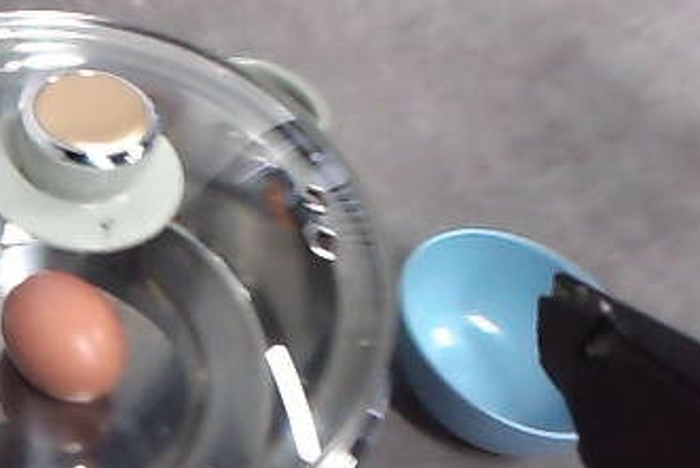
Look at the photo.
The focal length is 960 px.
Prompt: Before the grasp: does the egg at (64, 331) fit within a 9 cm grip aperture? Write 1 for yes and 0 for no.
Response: 1

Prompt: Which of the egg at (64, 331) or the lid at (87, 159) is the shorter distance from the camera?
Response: The lid.

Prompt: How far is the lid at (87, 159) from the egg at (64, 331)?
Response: About 10 cm.

